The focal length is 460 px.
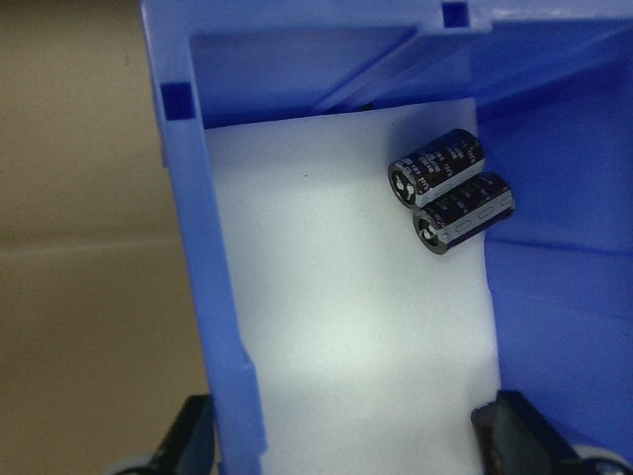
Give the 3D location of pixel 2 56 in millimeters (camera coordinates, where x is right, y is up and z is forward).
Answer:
(-185, 105, 264)

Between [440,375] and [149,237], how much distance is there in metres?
0.201

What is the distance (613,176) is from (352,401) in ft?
0.597

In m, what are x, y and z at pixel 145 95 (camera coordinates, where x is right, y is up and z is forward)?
(-0.107, 0.087, 0.281)

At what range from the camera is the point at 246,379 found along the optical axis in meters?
0.136

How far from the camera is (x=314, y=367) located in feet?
0.877

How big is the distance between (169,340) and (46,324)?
0.242ft

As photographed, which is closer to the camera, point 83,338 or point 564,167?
point 564,167

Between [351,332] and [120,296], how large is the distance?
14.7cm

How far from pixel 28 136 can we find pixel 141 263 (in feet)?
0.327

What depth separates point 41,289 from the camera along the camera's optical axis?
27.9cm

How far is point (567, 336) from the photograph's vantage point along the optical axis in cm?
24.2

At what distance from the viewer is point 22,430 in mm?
284

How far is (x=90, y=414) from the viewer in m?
0.291

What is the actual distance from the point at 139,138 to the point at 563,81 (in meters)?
0.237

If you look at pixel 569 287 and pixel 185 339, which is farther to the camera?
pixel 185 339

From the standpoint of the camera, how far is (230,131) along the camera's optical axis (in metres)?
0.248

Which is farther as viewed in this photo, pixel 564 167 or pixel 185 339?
pixel 185 339

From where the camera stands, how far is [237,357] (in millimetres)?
134

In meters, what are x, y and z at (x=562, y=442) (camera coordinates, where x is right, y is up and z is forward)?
(0.061, -0.052, 0.114)

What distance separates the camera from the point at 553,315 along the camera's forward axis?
248mm
